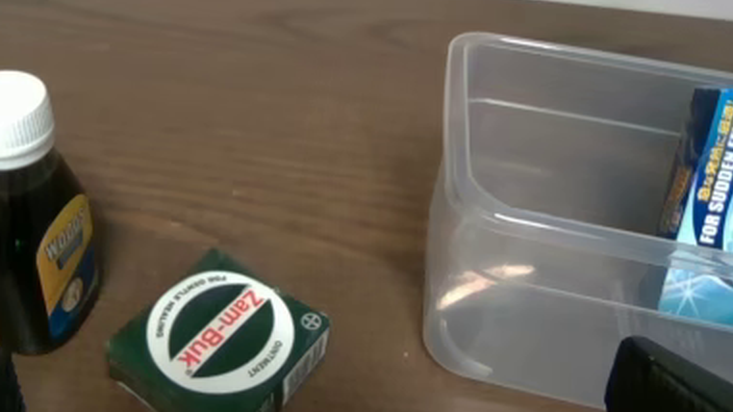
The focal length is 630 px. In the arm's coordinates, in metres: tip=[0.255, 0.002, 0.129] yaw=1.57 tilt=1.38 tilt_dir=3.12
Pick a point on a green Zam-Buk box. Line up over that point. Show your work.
Green Zam-Buk box: at (214, 355)
Where the gripper would land: below the image
Offset right in the image ~ -0.018 m
Offset up in the image ~ 0.084 m
Image right, in the arm's axes = (cos(yaw), sin(yaw)) = (cos(1.57), sin(1.57)) = (0.001, 1.000)
Image up, in the arm's axes = (-sin(yaw), cos(yaw)) = (-1.000, 0.001)
Move = offset right * image right + offset up * image up = -0.018 * (0.001, 1.000) + 0.084 * (-1.000, 0.001) = (-0.084, -0.018) m
Target = tip + move = (0.255, 0.002) + (-0.084, -0.018) = (0.171, -0.016) m
Distance to move = sqrt((-0.084)**2 + (-0.018)**2) = 0.086 m
Lined up before the move (within 0.02 m)? 0.086 >= 0.02, so no
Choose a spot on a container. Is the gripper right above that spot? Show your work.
Container: at (549, 260)
Where the gripper would land: below the image
Offset right in the image ~ 0.087 m
Offset up in the image ~ 0.085 m
Image right, in the arm's axes = (cos(yaw), sin(yaw)) = (cos(1.57), sin(1.57)) = (0.001, 1.000)
Image up, in the arm's axes = (-sin(yaw), cos(yaw)) = (-1.000, 0.001)
Move = offset right * image right + offset up * image up = 0.087 * (0.001, 1.000) + 0.085 * (-1.000, 0.001) = (-0.085, 0.087) m
Target = tip + move = (0.255, 0.002) + (-0.085, 0.087) = (0.170, 0.089) m
Distance to move = sqrt((-0.085)**2 + 0.087**2) = 0.122 m
Lined up (within 0.02 m)? 0.122 >= 0.02, so no
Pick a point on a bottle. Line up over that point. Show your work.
Bottle: at (27, 222)
Where the gripper would land: below the image
Offset right in the image ~ -0.086 m
Offset up in the image ~ 0.102 m
Image right, in the arm's axes = (cos(yaw), sin(yaw)) = (cos(1.57), sin(1.57)) = (0.001, 1.000)
Image up, in the arm's axes = (-sin(yaw), cos(yaw)) = (-1.000, 0.001)
Move = offset right * image right + offset up * image up = -0.086 * (0.001, 1.000) + 0.102 * (-1.000, 0.001) = (-0.102, -0.086) m
Target = tip + move = (0.255, 0.002) + (-0.102, -0.086) = (0.153, -0.084) m
Distance to move = sqrt((-0.102)**2 + (-0.086)**2) = 0.133 m
Lined up before the move (within 0.02 m)? 0.133 >= 0.02, so no
